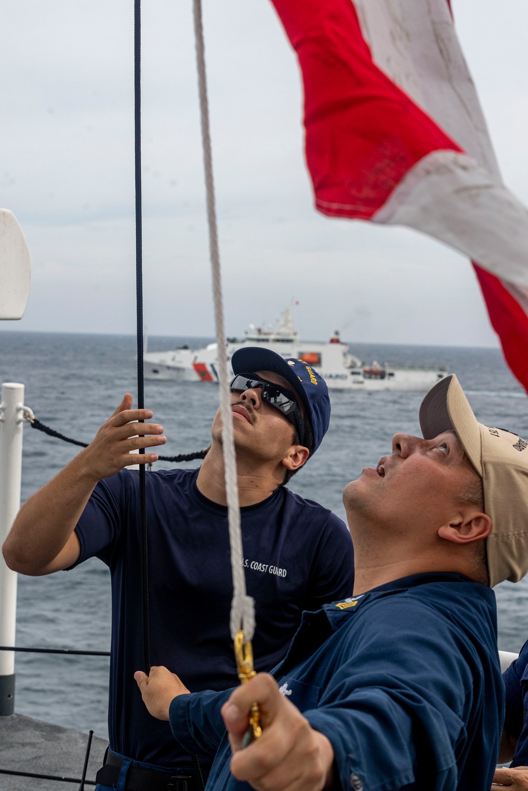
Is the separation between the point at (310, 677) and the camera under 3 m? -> Yes.
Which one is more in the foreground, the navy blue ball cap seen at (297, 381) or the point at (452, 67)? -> point at (452, 67)
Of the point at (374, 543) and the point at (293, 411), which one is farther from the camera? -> point at (293, 411)
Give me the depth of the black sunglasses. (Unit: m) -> 2.26
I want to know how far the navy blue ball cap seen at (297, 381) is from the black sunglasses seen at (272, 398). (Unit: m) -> 0.06
